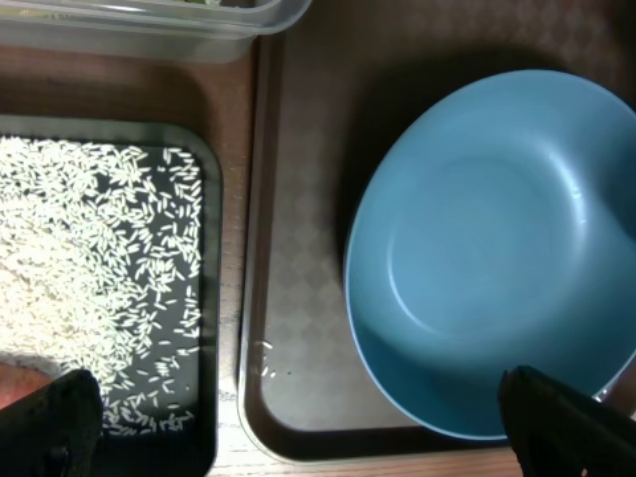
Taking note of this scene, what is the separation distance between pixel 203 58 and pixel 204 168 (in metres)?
0.057

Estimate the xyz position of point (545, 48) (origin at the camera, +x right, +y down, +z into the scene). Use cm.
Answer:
(14.0, -11.8, 27.1)

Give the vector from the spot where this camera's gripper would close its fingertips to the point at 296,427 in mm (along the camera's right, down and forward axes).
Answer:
(-9, 85, 176)

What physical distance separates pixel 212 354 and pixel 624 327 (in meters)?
0.249

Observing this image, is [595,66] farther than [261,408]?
Yes

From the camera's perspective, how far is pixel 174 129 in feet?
0.727

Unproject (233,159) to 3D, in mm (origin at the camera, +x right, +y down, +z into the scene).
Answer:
(-46, -43, 234)

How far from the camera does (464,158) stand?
26.6 cm

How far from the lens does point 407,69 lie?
25.1cm

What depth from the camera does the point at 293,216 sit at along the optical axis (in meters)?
0.248

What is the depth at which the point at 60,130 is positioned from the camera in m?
0.207

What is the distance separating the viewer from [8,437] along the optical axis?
0.064 m

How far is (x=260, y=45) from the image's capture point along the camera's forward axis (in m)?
0.226

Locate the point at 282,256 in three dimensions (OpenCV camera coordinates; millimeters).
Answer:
(-21, 10, 250)

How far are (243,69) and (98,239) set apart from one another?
0.388ft

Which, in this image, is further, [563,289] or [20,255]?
[563,289]

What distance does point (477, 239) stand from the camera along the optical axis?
279mm

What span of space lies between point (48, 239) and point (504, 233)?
0.879 ft

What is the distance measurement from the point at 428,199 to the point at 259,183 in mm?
104

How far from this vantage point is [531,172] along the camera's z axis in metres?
0.277

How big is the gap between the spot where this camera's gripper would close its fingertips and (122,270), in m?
0.166

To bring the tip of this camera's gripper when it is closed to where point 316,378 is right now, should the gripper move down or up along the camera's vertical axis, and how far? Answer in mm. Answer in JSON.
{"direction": "down", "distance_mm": 53}

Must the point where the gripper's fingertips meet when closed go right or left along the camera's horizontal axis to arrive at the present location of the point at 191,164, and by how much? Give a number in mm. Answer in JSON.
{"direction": "left", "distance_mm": 62}

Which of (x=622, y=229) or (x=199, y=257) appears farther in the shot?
(x=622, y=229)

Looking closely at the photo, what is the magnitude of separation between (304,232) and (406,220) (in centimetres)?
6.3

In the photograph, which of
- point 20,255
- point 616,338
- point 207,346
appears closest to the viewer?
point 20,255

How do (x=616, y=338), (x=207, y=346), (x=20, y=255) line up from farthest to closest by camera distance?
(x=616, y=338)
(x=207, y=346)
(x=20, y=255)
